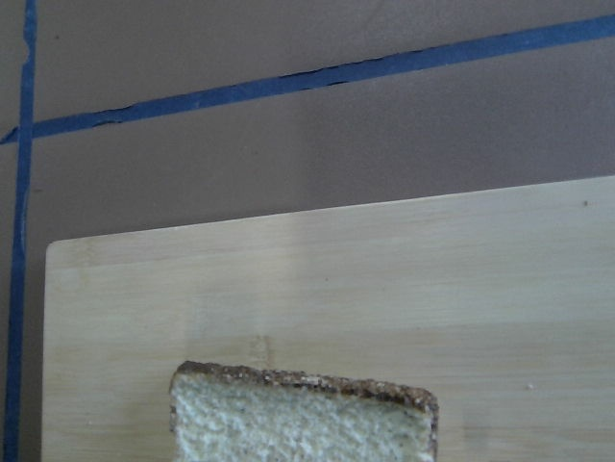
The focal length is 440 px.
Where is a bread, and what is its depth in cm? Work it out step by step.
Pixel: (216, 398)
Edges: (171, 411), (437, 411)
Size in pixels = 437 - 171 = 266 px
Physical size ≈ 11.0 cm
Depth = focal length * physical size / size in pixels = 440 * 11.0 / 266 = 18.2 cm
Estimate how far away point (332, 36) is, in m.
0.229
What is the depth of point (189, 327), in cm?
21.0
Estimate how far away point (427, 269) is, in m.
0.188
